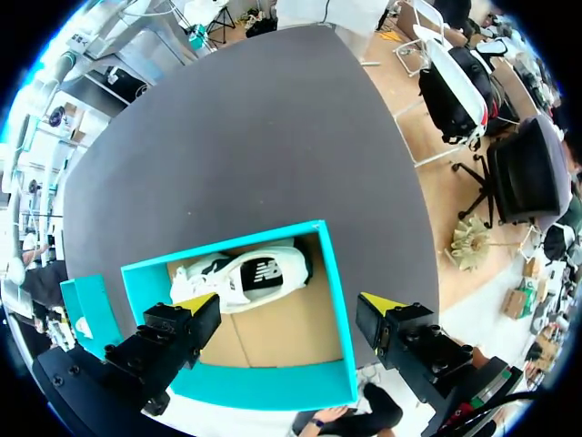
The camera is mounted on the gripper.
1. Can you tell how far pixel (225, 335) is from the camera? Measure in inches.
14.1 in.
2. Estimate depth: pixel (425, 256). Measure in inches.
12.7 in.
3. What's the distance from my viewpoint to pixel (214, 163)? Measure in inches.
15.2 in.
